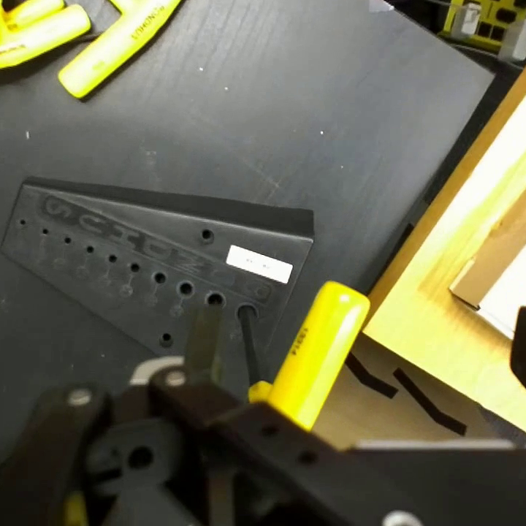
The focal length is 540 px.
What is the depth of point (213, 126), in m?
0.375
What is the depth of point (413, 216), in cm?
41.2
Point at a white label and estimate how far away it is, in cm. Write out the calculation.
Pixel: (259, 264)
Edge pixels: (228, 254), (290, 275)
Size in the image = sqrt((290 - 228)**2 + (275 - 254)**2) = 65 px
Actual size ~ 4.4 cm
Distance from the camera = focal length * actual size / size in the image = 540 * 4.4 / 65 = 36.6 cm
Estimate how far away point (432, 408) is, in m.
0.910
